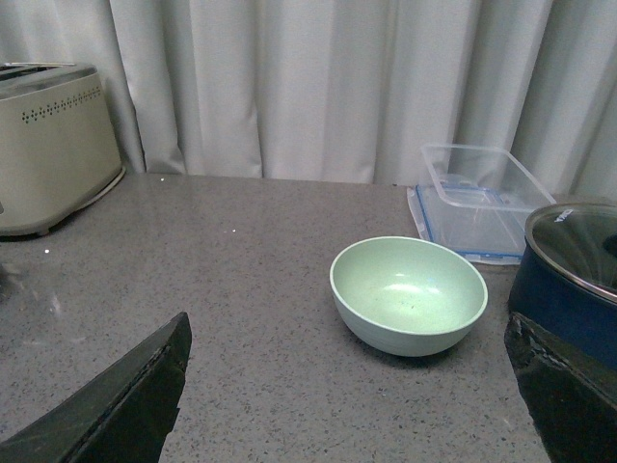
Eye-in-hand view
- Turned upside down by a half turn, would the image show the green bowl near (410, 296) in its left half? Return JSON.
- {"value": "yes"}
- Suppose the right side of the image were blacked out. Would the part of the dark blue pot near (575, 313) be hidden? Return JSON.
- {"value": "yes"}
